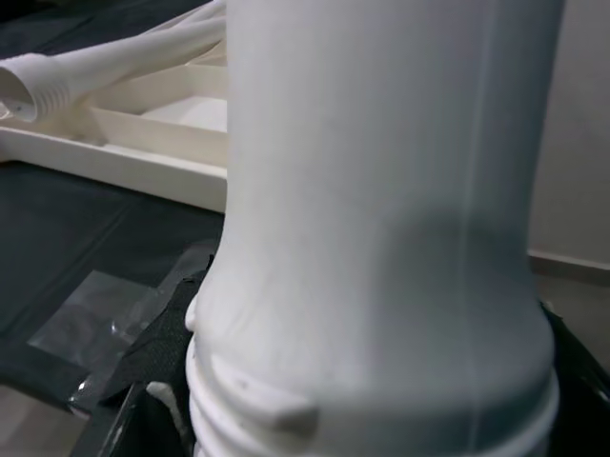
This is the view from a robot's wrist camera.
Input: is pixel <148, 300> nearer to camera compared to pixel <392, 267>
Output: No
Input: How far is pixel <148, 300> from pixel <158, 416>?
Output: Approx. 18.4 cm
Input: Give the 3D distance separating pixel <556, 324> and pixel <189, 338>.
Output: Approx. 6.7 cm
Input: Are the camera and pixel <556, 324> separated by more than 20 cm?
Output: No
